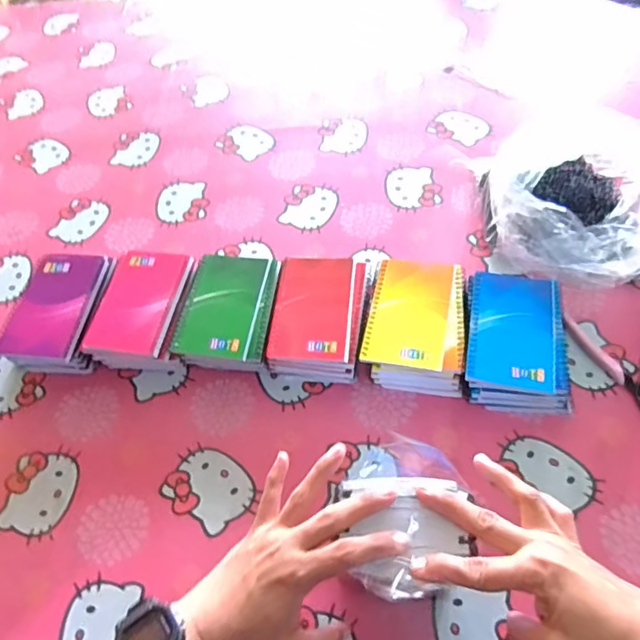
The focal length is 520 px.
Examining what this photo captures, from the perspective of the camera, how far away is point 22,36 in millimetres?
1002

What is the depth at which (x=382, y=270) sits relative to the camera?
0.578 metres

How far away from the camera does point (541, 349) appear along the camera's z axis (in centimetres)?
50.4

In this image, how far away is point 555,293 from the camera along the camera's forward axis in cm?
54.4

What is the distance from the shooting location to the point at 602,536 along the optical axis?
459 millimetres

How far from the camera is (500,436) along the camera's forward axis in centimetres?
51.2

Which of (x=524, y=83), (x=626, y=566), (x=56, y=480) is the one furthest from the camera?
(x=524, y=83)

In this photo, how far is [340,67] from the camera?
0.871 metres

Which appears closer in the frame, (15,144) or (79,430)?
(79,430)

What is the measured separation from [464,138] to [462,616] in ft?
1.998

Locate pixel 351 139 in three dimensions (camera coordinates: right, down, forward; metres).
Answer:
(0.047, -0.269, 0.766)

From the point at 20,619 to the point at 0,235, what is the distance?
1.610ft

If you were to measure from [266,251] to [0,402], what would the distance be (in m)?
0.350

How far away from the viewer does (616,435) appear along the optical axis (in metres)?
0.502

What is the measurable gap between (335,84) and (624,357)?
592 millimetres

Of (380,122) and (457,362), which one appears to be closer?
(457,362)

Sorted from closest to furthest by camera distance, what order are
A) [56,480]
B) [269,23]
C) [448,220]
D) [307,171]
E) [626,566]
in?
[626,566], [56,480], [448,220], [307,171], [269,23]

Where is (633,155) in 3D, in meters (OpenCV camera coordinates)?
(0.382, -0.201, 0.628)

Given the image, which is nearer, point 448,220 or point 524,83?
point 448,220

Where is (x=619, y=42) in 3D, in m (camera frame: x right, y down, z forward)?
(0.492, -0.457, 0.848)

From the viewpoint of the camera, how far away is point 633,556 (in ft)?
1.461

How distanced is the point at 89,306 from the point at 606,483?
1.825 feet

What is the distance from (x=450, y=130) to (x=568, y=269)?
312 mm
